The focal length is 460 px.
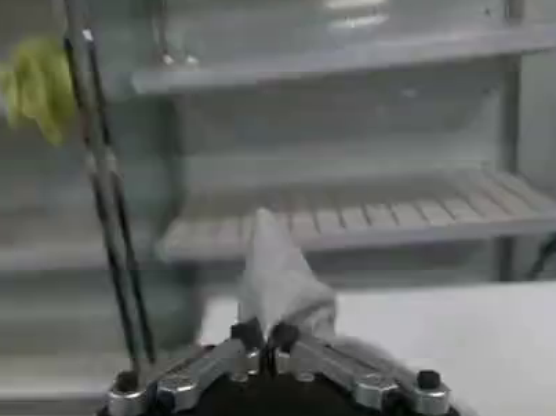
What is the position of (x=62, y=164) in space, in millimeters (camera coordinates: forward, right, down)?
(1307, -644, -130)

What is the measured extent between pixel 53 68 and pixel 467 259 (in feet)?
3.914

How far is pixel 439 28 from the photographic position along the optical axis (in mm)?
1242

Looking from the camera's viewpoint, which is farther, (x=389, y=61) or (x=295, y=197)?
(x=295, y=197)

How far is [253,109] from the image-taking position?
1.267m

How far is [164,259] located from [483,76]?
3.107 ft

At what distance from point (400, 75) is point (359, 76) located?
0.354 ft

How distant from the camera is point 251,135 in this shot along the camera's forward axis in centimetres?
128.8

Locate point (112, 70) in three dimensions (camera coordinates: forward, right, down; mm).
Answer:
(852, -319, -263)

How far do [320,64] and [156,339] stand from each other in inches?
27.21

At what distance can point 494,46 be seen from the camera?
88.3 centimetres

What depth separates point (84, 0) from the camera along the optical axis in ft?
2.470

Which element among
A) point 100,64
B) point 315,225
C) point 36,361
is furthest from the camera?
point 36,361

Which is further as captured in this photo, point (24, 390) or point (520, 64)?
point (520, 64)

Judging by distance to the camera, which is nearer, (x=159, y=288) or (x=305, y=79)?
(x=159, y=288)

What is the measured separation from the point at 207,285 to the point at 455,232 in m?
0.736

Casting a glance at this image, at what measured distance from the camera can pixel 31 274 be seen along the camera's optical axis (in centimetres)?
138.3

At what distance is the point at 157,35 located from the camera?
1204 mm

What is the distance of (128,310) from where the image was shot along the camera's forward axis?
0.931 metres

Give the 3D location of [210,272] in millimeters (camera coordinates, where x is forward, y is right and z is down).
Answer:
(1378, -210, 197)

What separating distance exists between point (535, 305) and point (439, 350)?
0.155 meters

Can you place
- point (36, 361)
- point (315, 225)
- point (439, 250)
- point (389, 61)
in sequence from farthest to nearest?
point (439, 250) → point (36, 361) → point (315, 225) → point (389, 61)

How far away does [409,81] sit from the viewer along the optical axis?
125.2 cm
